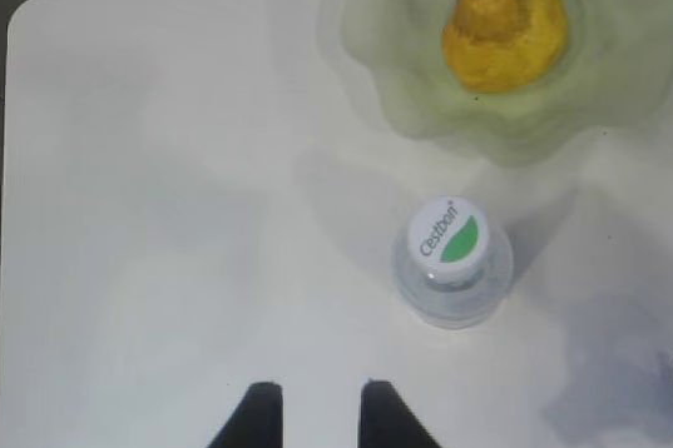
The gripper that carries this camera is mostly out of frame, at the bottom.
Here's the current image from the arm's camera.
Is the fingertip distance to the bottle shorter than 5.8 cm?
=> No
